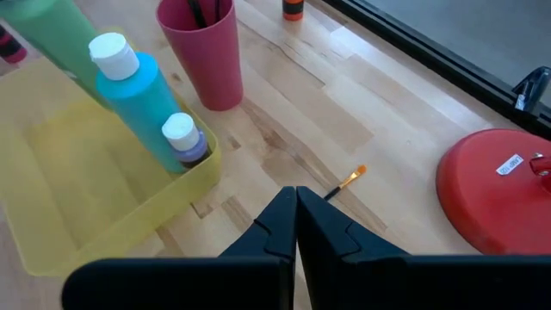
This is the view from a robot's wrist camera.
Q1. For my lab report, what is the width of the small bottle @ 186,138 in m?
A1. 0.027 m

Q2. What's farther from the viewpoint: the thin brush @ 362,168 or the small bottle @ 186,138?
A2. The thin brush

